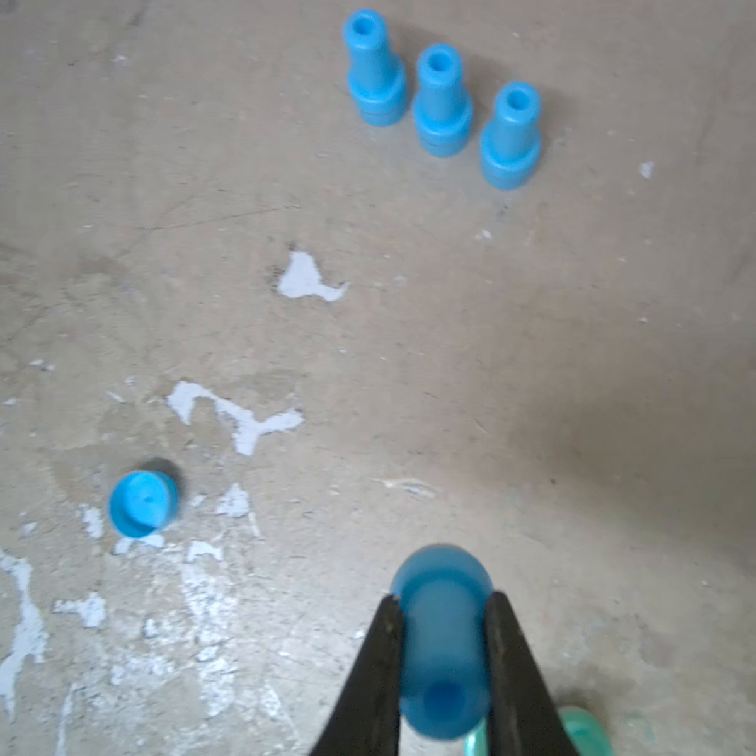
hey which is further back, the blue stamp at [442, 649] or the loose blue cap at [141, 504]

loose blue cap

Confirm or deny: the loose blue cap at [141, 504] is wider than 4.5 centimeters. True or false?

False

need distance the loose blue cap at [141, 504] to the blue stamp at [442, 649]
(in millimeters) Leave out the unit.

169

